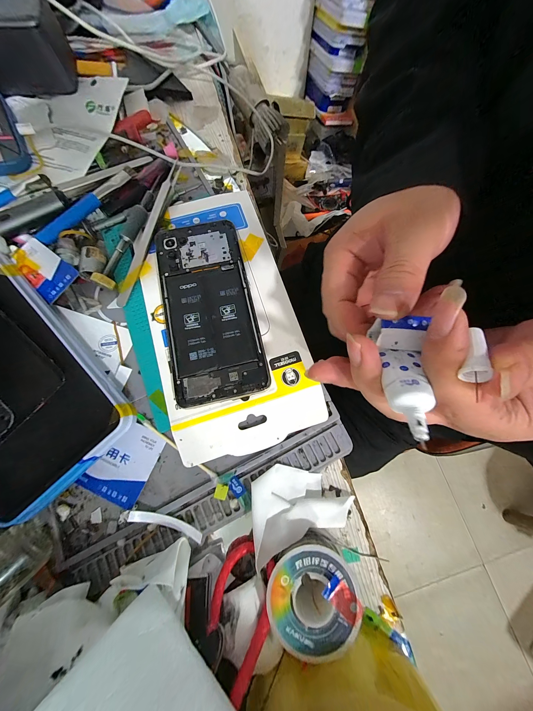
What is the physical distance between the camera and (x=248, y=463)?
0.565 ft

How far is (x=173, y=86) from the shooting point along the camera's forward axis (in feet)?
0.899

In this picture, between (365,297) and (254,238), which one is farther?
(254,238)

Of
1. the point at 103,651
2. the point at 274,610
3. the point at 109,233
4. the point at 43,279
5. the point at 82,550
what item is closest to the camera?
the point at 103,651

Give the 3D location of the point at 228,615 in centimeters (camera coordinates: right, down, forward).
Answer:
(-2.3, 15.6, 13.9)

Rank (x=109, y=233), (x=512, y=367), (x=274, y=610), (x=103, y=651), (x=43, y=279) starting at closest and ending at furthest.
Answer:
(x=512, y=367) < (x=103, y=651) < (x=274, y=610) < (x=43, y=279) < (x=109, y=233)

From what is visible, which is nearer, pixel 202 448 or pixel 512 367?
pixel 512 367

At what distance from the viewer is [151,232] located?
211 mm

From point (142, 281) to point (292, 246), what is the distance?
756 mm

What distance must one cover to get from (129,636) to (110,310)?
0.212 meters

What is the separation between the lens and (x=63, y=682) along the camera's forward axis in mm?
100

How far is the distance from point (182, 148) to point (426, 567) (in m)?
1.253

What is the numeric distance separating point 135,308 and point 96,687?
0.214m

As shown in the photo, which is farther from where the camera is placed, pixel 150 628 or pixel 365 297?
pixel 365 297

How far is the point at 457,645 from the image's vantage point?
77.2cm

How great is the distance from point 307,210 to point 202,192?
65.6 centimetres

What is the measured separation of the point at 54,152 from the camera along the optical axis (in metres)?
0.226

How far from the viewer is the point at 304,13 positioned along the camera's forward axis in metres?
0.649

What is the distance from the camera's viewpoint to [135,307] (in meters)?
0.201

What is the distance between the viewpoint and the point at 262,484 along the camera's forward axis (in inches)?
6.47

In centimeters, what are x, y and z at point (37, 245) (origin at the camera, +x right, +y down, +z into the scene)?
(-19.3, -9.3, 19.6)

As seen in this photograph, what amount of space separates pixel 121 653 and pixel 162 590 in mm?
25

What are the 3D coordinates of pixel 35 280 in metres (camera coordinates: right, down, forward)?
(-0.190, -0.061, 0.190)
